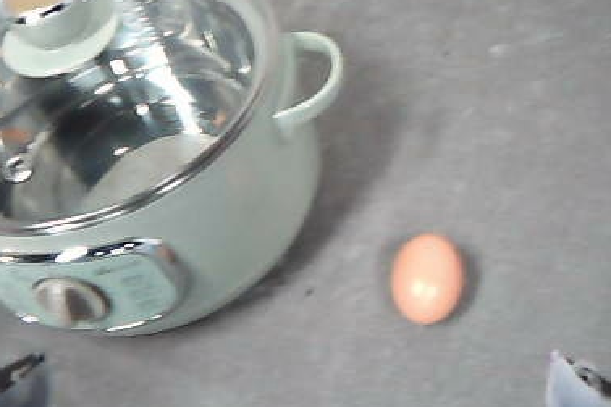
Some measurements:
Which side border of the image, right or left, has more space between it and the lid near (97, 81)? Right.
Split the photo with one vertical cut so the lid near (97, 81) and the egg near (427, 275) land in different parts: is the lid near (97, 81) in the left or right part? Left.
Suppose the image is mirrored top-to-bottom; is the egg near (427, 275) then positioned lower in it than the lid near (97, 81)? No.
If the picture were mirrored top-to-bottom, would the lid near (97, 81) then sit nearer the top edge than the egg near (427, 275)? No.
